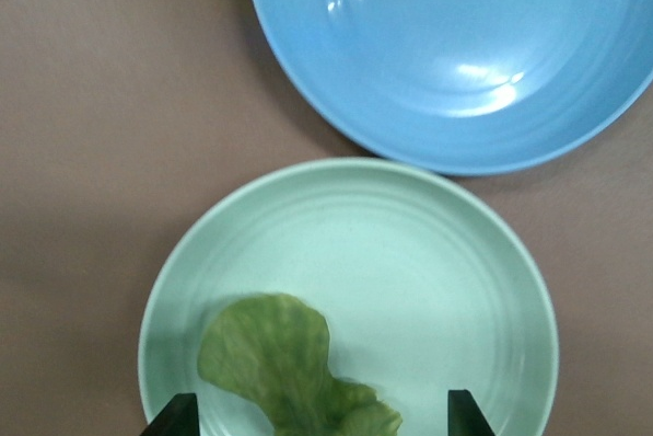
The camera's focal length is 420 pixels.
Horizontal move in the image needed to bring the lettuce at <294, 394> to the green plate at <439, 285>: right.
The vertical direction in the picture that takes the lettuce at <294, 394> to the green plate at <439, 285> is up.
